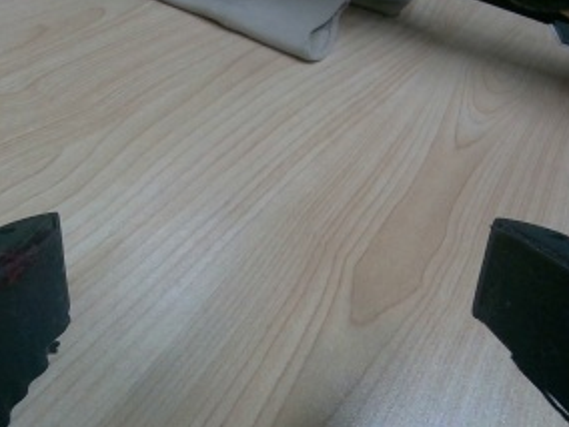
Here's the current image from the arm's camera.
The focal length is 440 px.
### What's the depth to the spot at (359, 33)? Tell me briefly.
Looks like 30.6 cm.

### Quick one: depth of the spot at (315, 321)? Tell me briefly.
Looks like 14.1 cm.

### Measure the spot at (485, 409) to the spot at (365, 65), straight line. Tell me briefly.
Best guess: 20.6 cm.

